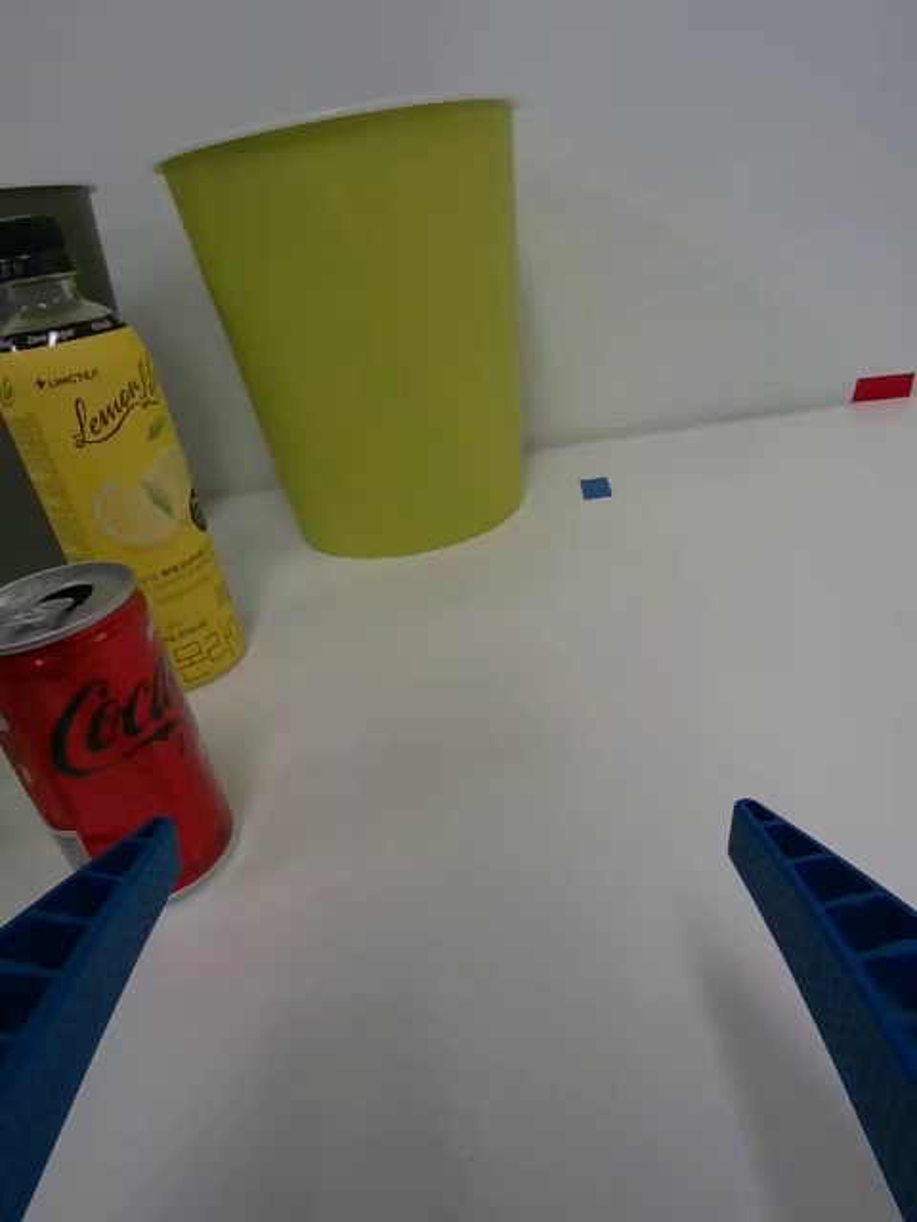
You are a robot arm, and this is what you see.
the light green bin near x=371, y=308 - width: 16.8 cm
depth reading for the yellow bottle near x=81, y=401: 29.3 cm
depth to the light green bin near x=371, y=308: 38.8 cm
